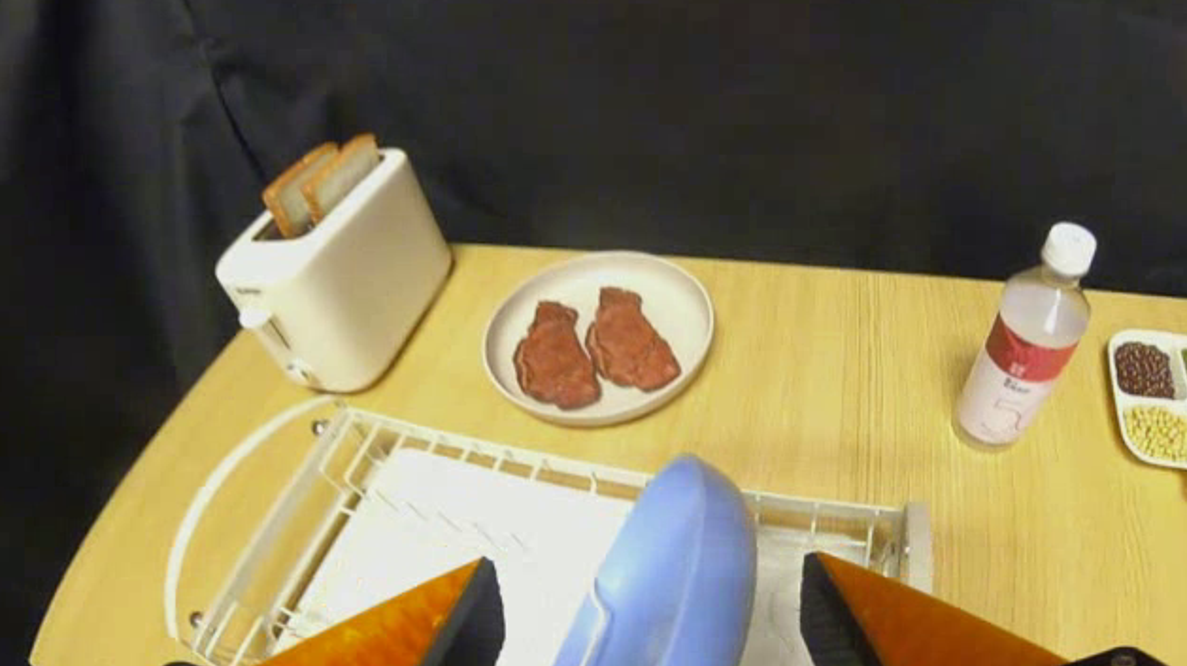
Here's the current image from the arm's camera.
Determine whether the white toaster located at 340,295 or the pale round dish located at 587,283 is closer to the camera.
Answer:
white toaster
Width across the pale round dish located at 587,283, please. (Unit: m)
Answer:
0.194
Taking depth into account, what's the distance between the pale round dish located at 587,283 and the white toaster located at 340,295? (Unit: m)
Answer:
0.226
